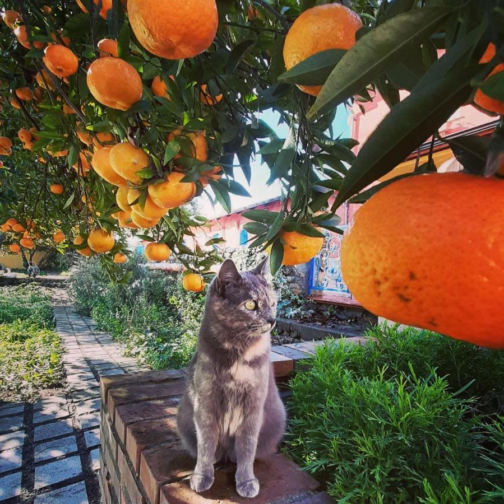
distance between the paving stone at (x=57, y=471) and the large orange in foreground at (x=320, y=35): 121.8 cm
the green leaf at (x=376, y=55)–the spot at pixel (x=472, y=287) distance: 15.8 cm
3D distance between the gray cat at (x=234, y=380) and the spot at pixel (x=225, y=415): 5.4 cm
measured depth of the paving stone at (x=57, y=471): 114.7 cm
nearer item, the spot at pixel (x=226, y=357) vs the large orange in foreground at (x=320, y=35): The large orange in foreground at (x=320, y=35)
